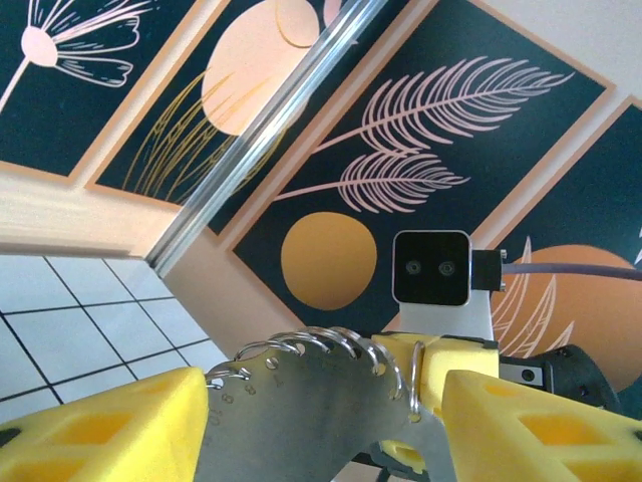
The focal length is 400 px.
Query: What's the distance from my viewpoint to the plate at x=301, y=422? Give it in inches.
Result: 4.9 in
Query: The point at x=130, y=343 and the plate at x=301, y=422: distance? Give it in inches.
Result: 18.8 in
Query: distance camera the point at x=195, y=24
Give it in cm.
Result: 50.6 cm
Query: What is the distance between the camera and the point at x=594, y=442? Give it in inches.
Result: 2.5 in
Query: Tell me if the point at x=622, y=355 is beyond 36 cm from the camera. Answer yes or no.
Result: yes
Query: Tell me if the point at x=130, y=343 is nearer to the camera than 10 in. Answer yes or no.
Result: no
